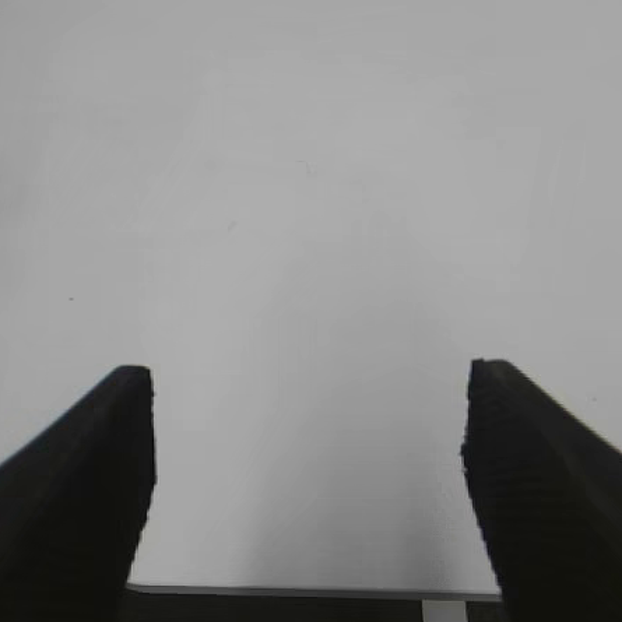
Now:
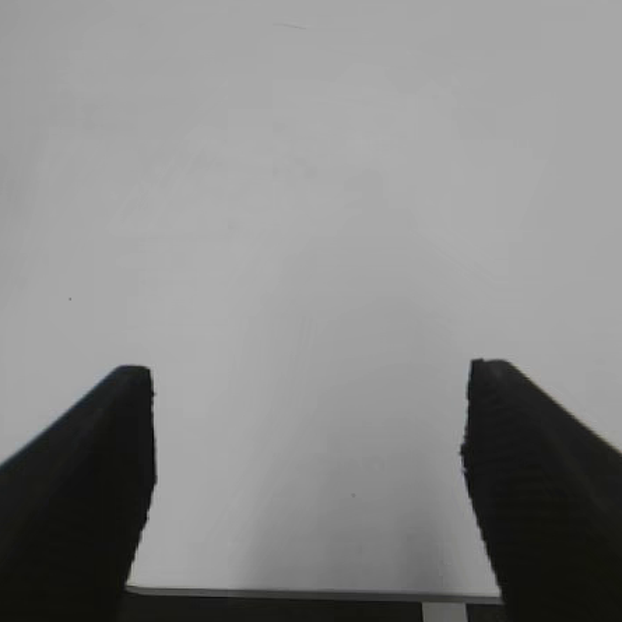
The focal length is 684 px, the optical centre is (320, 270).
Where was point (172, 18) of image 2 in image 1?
[172, 21]
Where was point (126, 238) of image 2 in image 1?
[126, 240]
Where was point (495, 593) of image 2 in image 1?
[495, 591]
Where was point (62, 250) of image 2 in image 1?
[62, 253]
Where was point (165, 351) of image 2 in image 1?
[165, 353]
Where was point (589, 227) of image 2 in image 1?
[588, 227]
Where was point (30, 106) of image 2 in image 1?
[30, 109]
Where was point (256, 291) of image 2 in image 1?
[256, 292]
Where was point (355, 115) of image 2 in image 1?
[355, 117]
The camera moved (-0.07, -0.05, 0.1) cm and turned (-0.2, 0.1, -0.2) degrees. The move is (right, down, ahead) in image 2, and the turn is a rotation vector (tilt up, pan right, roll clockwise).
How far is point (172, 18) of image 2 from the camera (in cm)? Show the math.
Match in image 1: (172, 21)
Lens distortion: small
Corrected for the turn = (172, 21) rotated by (0.2, -0.1, 0.2) degrees = (171, 18)
Shift in x = 171 - 172 = -1 px, too small to triangulate
Estimated depth ≈ 57.2 cm
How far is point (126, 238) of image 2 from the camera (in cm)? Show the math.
Match in image 1: (126, 240)
Lens distortion: small
Corrected for the turn = (126, 240) rotated by (0.2, -0.1, 0.2) degrees = (125, 237)
Shift in x = 125 - 126 = -1 px, too small to triangulate
Estimated depth ≈ 43.3 cm
